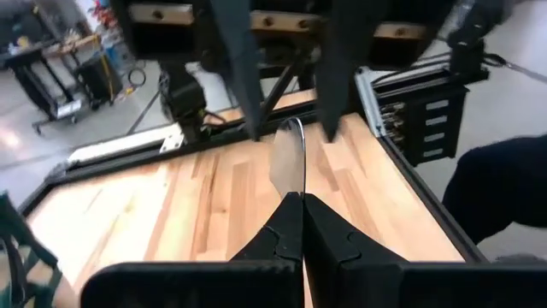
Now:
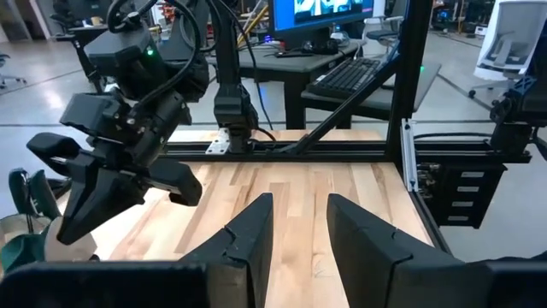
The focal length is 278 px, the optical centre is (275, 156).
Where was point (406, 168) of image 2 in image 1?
[369, 116]
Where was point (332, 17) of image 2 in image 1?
out of view
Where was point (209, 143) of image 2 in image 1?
[163, 140]
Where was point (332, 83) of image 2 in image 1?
hidden
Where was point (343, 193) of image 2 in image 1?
[310, 157]
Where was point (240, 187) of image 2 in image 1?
[203, 178]
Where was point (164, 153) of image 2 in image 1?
[116, 163]
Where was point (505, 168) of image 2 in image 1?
[467, 90]
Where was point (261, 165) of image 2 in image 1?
[221, 149]
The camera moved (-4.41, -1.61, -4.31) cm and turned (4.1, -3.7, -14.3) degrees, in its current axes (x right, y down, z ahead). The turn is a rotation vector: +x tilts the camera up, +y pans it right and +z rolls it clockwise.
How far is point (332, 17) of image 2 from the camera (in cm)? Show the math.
Same point in image 1: out of view, so can't triangulate
Depth by eye ≈ 103.6 cm
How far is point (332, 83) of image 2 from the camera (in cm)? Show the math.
Same point in image 1: hidden, so can't triangulate
Depth by eye ≈ 87.0 cm
